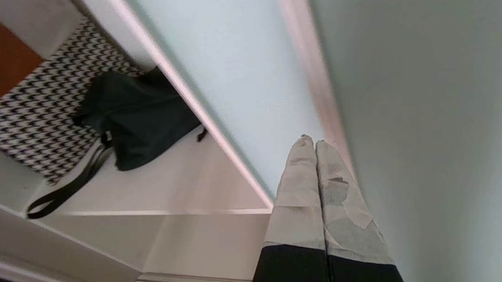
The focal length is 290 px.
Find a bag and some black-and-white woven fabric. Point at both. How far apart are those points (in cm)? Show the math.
Bag: at (135, 109), depth ≈ 65.8 cm
Black-and-white woven fabric: at (37, 136), depth ≈ 67.8 cm
Offset in the image plane ≈ 24.8 cm
Depth offset = 67.8 − 65.8 = 2.0 cm
Total distance = √(offset in the image plane² + depth offset²) = √(24.8² + 2.0²) = 24.9 cm
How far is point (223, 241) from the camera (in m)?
1.027
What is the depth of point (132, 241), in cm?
101.9
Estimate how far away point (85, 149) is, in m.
0.767
